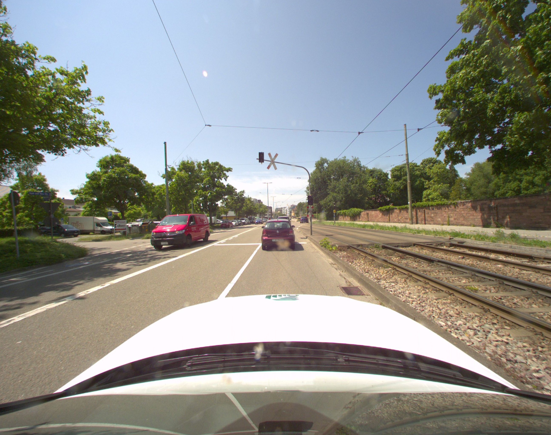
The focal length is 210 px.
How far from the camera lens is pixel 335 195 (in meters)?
52.5

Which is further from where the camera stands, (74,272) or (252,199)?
(252,199)

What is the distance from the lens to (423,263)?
6.47 m

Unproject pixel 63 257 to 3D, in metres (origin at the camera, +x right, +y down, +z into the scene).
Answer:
(-9.89, 1.86, 9.44)

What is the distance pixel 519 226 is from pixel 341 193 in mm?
42162

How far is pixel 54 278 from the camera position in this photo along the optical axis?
19.5 ft

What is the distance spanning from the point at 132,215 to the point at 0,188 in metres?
39.8

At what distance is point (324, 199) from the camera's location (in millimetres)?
54590

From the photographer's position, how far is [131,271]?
617 cm

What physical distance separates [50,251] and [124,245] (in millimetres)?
6056

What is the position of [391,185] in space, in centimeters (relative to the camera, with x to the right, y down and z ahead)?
(4245, -1157, 7814)

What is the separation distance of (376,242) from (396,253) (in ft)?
8.30

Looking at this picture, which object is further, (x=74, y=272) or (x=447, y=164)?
(x=447, y=164)

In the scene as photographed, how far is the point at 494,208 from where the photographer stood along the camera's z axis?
1397 centimetres

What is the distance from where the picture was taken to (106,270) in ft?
21.7

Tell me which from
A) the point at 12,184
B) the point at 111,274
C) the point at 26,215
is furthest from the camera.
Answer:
the point at 26,215

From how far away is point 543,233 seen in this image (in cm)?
1024

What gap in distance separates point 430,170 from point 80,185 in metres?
91.2

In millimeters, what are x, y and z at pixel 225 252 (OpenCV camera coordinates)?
(-2432, 1624, 9273)

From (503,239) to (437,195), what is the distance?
233 ft

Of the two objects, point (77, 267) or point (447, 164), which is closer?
point (77, 267)

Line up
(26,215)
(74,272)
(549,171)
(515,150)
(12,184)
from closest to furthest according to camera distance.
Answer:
(74,272) → (515,150) → (12,184) → (26,215) → (549,171)

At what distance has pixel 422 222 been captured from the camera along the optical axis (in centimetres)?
2106
